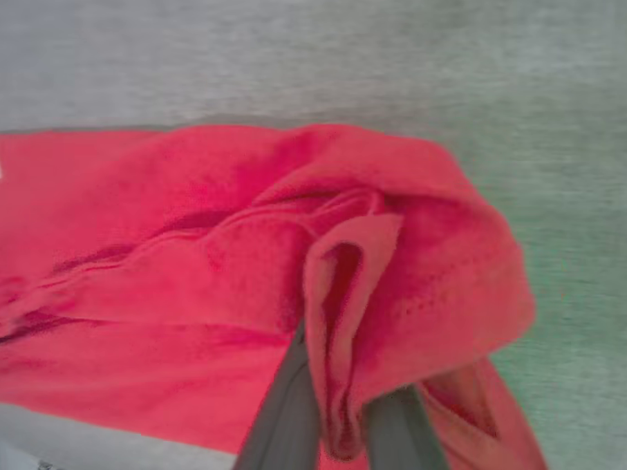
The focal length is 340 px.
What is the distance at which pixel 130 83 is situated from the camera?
135 mm

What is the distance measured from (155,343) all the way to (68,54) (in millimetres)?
128

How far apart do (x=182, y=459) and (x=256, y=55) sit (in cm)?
19.2

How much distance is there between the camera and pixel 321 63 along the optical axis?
113 mm

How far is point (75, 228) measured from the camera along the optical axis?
15.4 cm

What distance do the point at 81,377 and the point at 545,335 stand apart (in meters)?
0.207

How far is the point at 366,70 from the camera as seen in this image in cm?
11.0

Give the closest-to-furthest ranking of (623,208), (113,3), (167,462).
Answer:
(623,208) < (113,3) < (167,462)

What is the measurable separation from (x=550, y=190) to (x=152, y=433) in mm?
201

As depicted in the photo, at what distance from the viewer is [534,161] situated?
3.99 inches

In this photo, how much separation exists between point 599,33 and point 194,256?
0.503 ft

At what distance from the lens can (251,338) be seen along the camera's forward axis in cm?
13.9

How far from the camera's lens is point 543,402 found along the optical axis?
0.113m

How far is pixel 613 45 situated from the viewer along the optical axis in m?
0.089

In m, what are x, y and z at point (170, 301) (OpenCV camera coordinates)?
(-0.059, 0.027, 0.144)

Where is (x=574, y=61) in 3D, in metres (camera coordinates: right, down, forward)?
(0.078, -0.052, 0.093)

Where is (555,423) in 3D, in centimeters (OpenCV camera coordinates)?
(8.7, 6.8, 11.3)

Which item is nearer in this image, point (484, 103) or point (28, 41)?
point (484, 103)

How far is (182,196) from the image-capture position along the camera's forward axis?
0.136 meters

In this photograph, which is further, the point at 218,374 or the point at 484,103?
the point at 218,374

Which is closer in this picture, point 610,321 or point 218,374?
point 610,321

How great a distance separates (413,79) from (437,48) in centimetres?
1.2

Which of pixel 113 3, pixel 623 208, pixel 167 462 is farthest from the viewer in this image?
pixel 167 462
